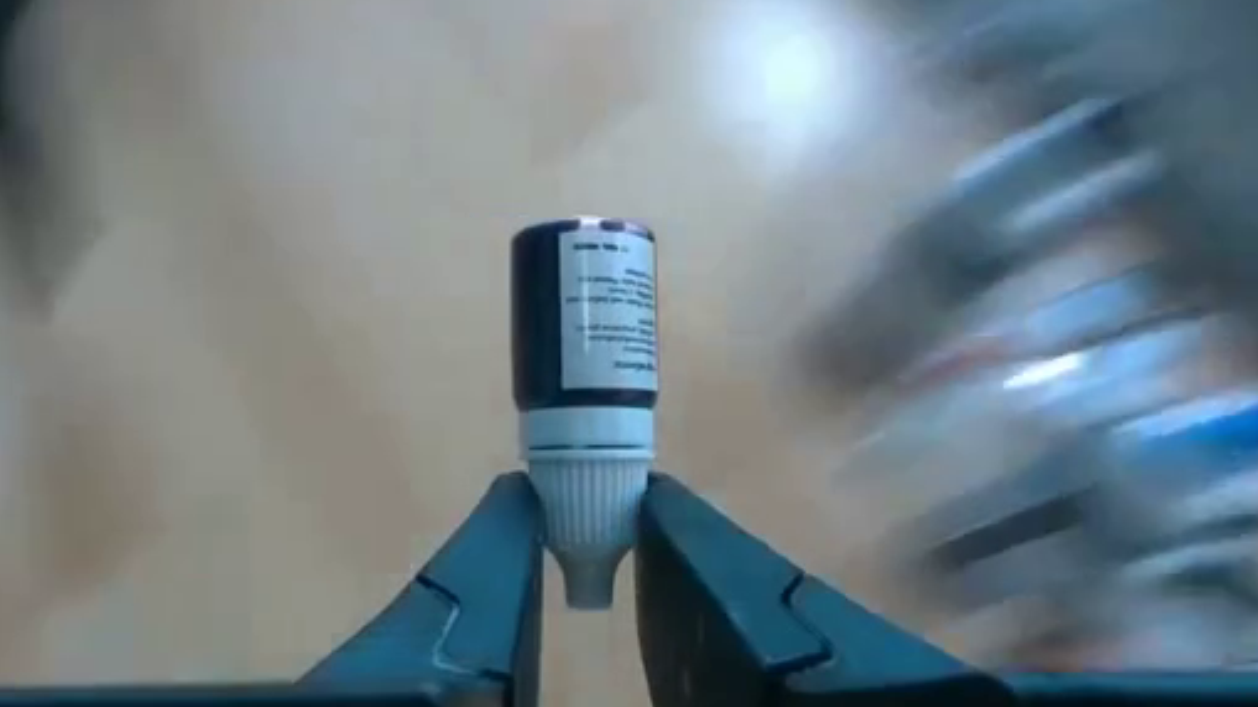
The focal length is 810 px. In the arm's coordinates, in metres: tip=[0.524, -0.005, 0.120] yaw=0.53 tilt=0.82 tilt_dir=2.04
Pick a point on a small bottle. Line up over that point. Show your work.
Small bottle: at (586, 384)
Spot straight below the gripper: (605, 521)
Offset right in the image ≈ -0.005 m
Offset up in the image ≈ 0.010 m
Image right, in the arm's axes = (cos(yaw), sin(yaw)) = (cos(0.53), sin(0.53)) = (0.863, 0.506)
Image up, in the arm's axes = (-sin(yaw), cos(yaw)) = (-0.506, 0.863)
Move = offset right × image right + offset up × image up = -0.005 × (0.863, 0.506) + 0.010 × (-0.506, 0.863) = (-0.009, 0.006) m
Target = tip + move = (0.524, -0.005) + (-0.009, 0.006) = (0.515, 0.001) m
Distance to move = √((-0.009)² + 0.006²) = 0.011 m
Lined up before the move (within 0.02 m)? 0.011 < 0.02, so yes
